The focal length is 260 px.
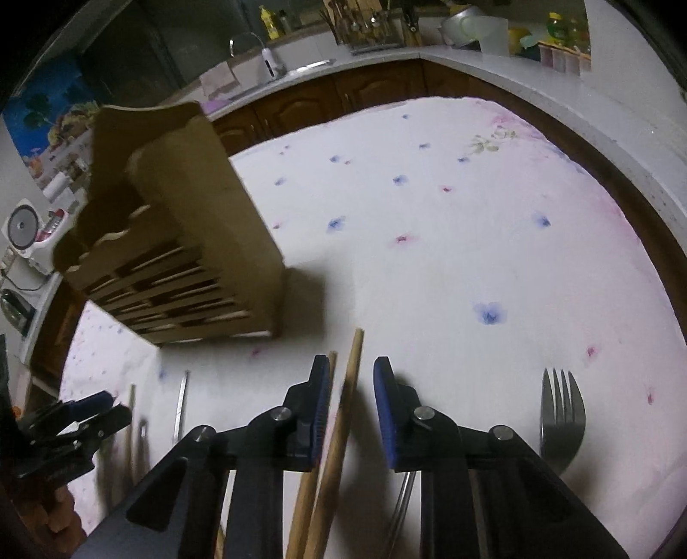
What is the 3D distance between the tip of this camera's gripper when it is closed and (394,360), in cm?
2.6

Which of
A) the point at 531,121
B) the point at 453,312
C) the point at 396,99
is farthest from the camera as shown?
the point at 396,99

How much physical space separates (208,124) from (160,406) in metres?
0.205

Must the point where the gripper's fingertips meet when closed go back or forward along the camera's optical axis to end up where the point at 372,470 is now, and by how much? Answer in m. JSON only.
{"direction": "back", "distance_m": 0.020}

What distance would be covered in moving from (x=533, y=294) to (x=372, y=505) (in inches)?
5.83

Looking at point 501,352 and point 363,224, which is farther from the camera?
point 363,224

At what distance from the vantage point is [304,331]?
0.166 m

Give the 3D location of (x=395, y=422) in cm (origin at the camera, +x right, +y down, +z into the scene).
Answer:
(1.5, 4.1, 7.8)

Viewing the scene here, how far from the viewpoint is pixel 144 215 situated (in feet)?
0.270

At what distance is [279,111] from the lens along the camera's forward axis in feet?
2.864

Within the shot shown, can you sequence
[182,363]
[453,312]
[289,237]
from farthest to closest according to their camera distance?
1. [289,237]
2. [182,363]
3. [453,312]

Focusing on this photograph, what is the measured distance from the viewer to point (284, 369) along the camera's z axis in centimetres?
15.5

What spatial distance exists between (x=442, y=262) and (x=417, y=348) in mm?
62

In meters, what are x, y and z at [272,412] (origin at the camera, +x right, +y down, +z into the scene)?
(-0.025, 0.039, 0.080)

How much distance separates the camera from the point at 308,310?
17.4cm

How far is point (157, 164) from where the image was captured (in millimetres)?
76

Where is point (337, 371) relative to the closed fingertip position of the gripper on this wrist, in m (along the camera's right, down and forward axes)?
(-0.008, 0.006, 0.016)

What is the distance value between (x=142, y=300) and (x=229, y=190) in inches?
3.62

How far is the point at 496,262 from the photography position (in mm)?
153

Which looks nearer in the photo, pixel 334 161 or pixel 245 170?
pixel 334 161

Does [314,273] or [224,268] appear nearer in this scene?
[224,268]

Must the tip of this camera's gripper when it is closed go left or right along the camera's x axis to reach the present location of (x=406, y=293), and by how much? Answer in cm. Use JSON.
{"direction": "right", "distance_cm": 3.5}

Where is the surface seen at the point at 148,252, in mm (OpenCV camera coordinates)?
(-97, -21, 100)

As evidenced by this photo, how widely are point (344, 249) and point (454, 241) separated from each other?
81 mm

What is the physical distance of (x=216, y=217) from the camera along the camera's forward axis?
11.8 cm

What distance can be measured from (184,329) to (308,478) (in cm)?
13.1

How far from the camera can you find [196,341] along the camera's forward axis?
0.186 metres
